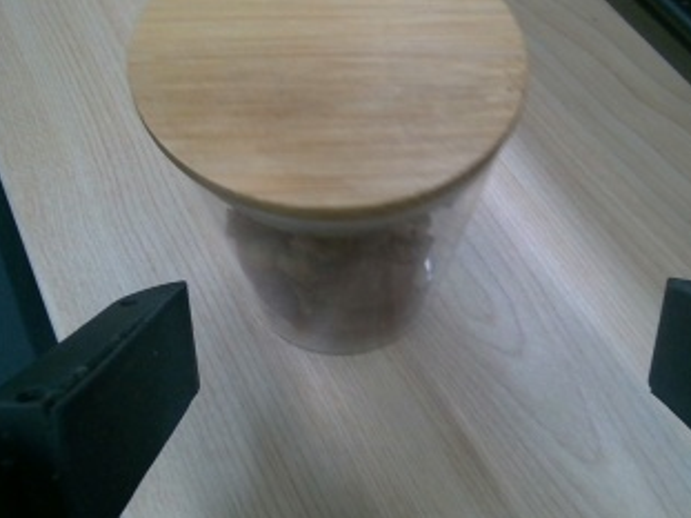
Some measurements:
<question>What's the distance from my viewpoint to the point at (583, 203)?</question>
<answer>6.6 in</answer>
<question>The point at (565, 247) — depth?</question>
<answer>6.3 in</answer>
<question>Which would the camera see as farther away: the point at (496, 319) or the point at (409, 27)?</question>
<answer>the point at (496, 319)</answer>
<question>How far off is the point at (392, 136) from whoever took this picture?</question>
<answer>2.9 in</answer>
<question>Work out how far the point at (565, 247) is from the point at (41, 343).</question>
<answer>8.0 in</answer>
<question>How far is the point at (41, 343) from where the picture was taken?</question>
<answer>7.9 in</answer>
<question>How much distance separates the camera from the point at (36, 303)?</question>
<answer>8.1 in</answer>
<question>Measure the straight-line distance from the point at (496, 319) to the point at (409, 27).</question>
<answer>3.8 in</answer>
